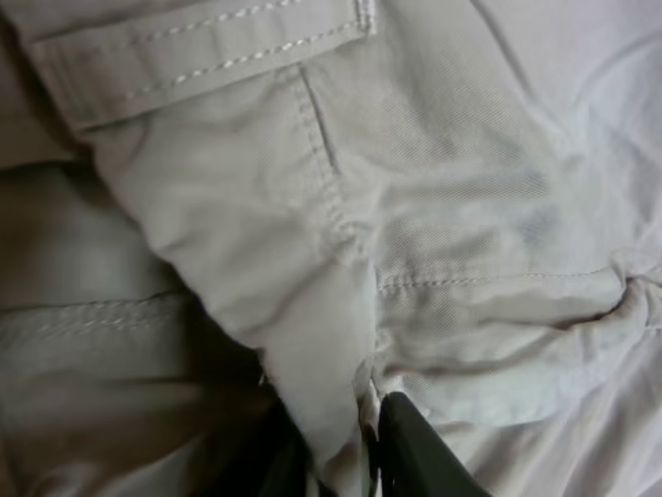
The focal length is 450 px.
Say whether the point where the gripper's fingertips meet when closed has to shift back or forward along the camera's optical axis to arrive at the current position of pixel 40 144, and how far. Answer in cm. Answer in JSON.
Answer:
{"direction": "back", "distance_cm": 1.8}

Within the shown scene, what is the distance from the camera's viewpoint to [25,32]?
0.241 ft

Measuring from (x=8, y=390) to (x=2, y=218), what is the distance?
1.20 inches

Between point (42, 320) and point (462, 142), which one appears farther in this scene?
point (462, 142)

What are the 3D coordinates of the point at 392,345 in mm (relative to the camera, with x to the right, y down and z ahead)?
(15, 24, 111)

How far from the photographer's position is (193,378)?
3.75 inches

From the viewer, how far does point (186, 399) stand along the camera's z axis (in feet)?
0.31

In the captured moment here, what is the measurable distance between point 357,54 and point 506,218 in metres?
0.06

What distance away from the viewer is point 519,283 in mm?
126

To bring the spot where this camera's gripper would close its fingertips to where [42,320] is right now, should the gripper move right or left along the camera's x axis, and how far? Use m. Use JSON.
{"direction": "left", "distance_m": 0.054}

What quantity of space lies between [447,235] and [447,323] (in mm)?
23

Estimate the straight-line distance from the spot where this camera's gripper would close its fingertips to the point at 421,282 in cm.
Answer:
3.7

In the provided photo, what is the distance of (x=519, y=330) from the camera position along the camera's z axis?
0.13m

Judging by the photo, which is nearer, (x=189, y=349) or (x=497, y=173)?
(x=189, y=349)

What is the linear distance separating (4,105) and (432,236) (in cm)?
9.1

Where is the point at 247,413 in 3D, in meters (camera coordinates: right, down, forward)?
(-0.018, 0.036, 0.098)

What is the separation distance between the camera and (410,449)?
0.07 meters

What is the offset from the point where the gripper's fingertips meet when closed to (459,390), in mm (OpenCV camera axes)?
(31, 3, 21)

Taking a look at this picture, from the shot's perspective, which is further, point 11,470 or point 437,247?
point 437,247

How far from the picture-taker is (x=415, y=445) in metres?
0.07

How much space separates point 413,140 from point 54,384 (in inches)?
3.52

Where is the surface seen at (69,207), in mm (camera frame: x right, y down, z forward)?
(-47, -7, 81)

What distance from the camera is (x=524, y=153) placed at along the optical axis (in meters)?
0.12

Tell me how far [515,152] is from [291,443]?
3.47 inches

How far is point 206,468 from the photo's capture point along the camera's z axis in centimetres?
9.6
